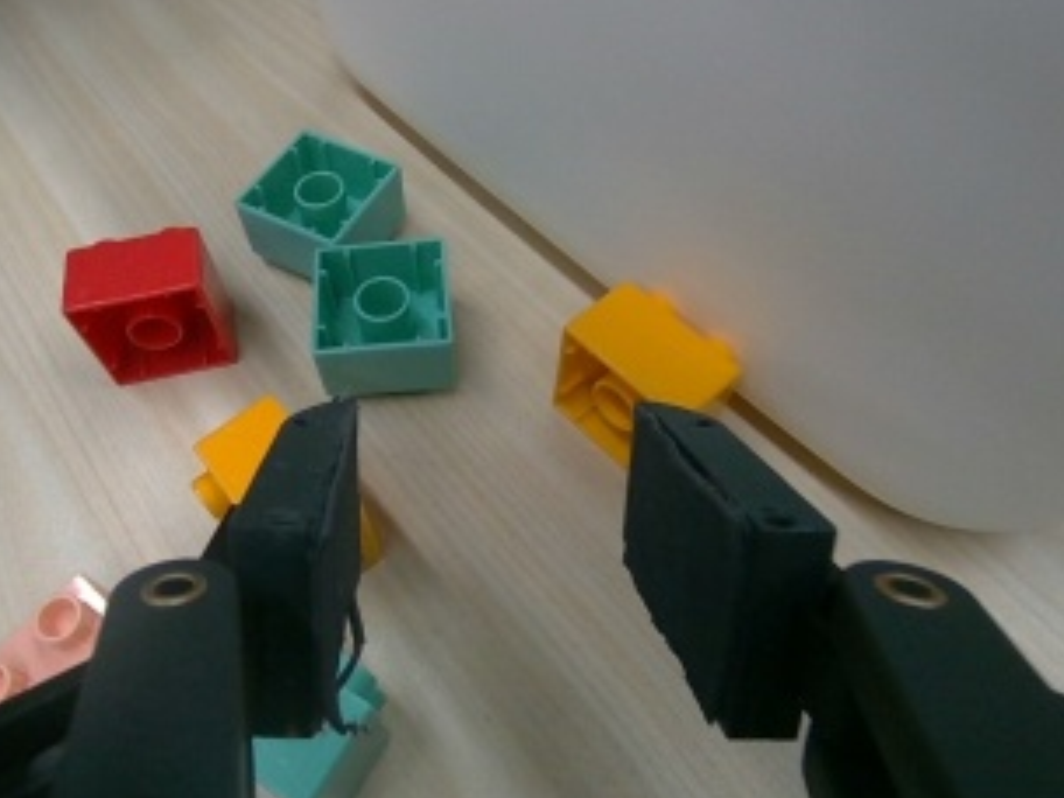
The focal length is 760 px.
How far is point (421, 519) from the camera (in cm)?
17.1
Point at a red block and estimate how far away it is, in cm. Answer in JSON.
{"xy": [152, 302], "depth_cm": 17.7}
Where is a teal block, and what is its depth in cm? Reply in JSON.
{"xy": [323, 757], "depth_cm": 11.9}
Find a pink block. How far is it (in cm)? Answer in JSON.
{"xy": [40, 638], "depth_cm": 13.9}
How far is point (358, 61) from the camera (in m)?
0.224
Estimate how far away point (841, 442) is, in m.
0.151
